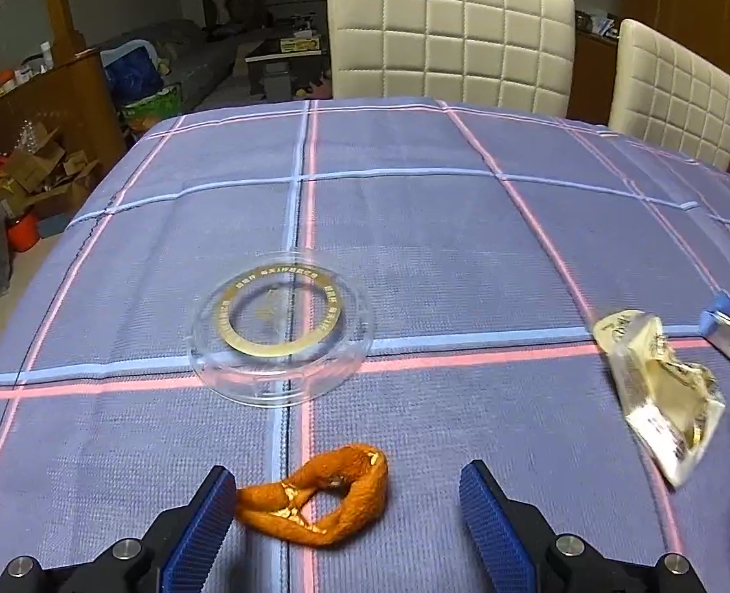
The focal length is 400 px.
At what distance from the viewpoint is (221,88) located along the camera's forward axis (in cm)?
329.3

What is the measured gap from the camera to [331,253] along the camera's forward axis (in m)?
0.22

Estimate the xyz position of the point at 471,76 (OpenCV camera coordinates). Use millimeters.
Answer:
(168, -355, 549)

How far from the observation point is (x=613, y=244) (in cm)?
24.4

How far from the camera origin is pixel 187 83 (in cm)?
261.6

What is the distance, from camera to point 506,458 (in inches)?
5.33

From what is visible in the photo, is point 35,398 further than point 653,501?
Yes

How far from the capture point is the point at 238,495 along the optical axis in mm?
115

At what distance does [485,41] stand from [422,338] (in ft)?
1.86

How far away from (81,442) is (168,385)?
49 mm

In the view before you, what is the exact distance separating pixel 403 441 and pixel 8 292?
84.37 inches

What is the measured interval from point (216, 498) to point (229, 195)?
0.23m

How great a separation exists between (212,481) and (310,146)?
29.2cm

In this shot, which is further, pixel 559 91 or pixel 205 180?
pixel 559 91

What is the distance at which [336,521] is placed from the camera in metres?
0.11

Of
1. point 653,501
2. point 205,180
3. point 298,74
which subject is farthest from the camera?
point 298,74

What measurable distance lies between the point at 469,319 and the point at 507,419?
0.05m

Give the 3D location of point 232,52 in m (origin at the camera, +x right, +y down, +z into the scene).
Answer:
(-1.424, -2.857, 3.747)

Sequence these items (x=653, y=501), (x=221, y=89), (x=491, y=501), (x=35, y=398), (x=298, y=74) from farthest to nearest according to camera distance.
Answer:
1. (x=221, y=89)
2. (x=298, y=74)
3. (x=35, y=398)
4. (x=653, y=501)
5. (x=491, y=501)

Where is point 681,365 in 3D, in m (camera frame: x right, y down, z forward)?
(0.137, 0.022, 0.130)

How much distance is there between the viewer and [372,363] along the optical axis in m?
0.17

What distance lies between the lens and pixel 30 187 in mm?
1480

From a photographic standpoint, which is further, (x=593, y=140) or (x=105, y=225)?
(x=593, y=140)
